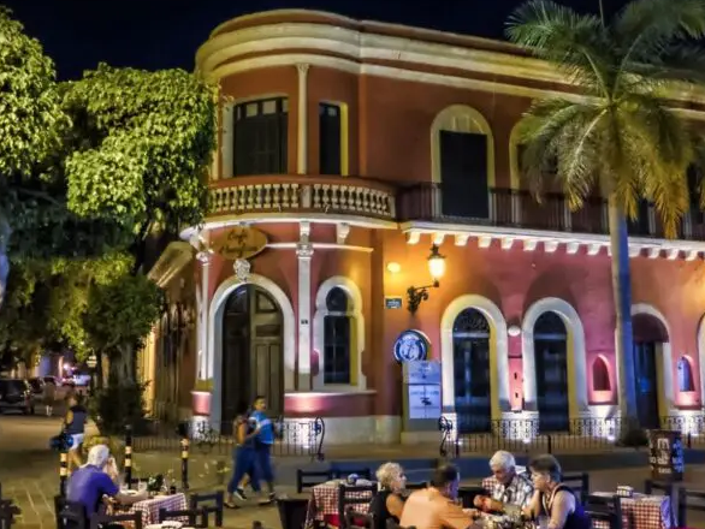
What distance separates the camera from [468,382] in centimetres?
2081

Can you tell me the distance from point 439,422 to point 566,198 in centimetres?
645

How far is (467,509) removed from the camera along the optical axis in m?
8.01

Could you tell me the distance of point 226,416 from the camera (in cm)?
1935

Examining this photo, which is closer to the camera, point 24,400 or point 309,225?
point 309,225

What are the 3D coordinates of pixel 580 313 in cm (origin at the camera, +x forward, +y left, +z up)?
(2206, -556, -119)

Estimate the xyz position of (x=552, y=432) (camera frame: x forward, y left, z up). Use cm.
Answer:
(2146, -475, -400)

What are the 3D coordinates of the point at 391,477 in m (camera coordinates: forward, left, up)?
(7.77, -0.33, -1.87)

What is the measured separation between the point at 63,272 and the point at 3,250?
15.4 metres

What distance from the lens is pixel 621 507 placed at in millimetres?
8086

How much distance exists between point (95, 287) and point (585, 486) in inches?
568

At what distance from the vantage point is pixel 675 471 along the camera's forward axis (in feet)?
50.2

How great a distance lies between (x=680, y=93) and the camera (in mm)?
23793

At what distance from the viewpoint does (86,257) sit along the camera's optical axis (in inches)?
349

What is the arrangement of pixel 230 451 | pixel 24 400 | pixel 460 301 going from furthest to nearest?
pixel 24 400, pixel 460 301, pixel 230 451

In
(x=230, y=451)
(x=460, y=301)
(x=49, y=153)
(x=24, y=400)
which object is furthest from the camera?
(x=24, y=400)

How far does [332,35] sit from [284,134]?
2.47 m

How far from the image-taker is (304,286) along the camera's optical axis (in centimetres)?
1866

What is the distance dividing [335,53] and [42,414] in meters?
26.7

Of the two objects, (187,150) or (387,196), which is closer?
(187,150)

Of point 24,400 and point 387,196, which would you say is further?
point 24,400

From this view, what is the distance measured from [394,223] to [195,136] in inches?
482

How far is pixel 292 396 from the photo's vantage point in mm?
18283
